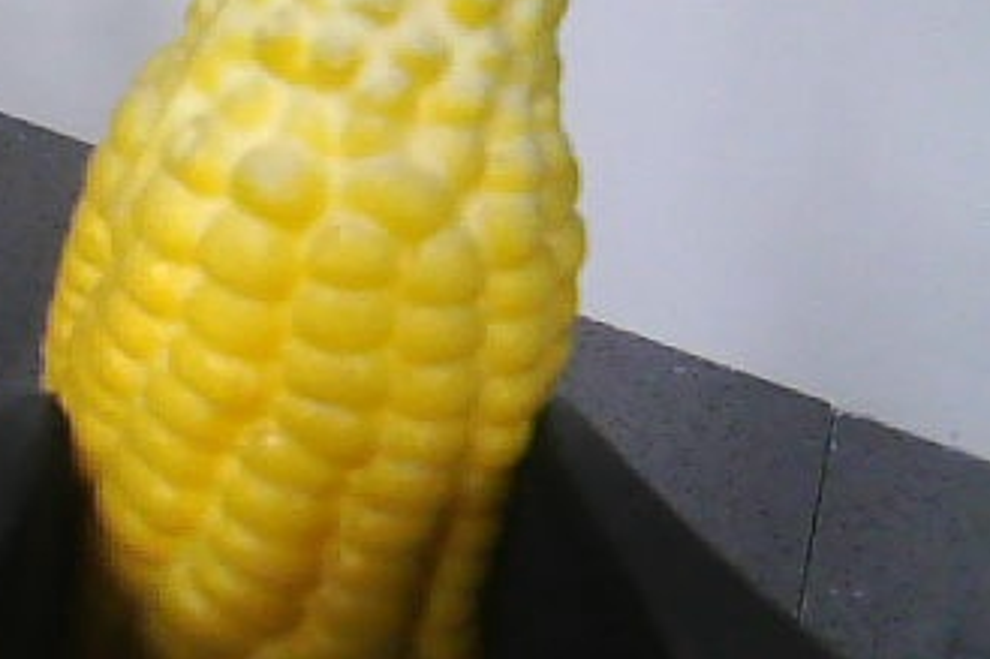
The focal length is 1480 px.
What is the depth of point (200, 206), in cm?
9.8
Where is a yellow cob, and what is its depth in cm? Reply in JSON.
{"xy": [308, 344], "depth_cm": 9.6}
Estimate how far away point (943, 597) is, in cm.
56.1
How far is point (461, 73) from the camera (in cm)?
9.6
